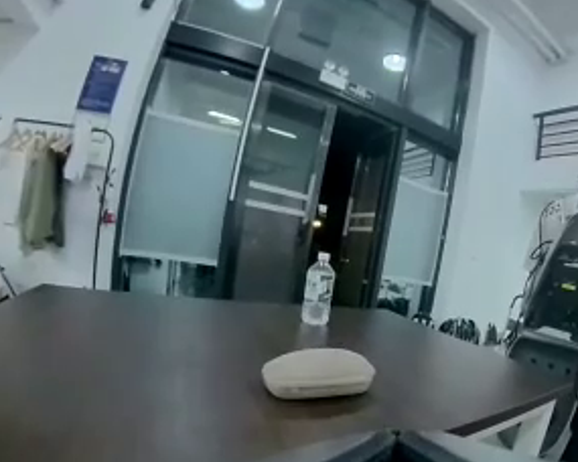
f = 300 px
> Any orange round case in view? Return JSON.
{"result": false}
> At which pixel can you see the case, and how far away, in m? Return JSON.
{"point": [317, 373], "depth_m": 0.4}
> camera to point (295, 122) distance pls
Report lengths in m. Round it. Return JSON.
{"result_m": 3.1}
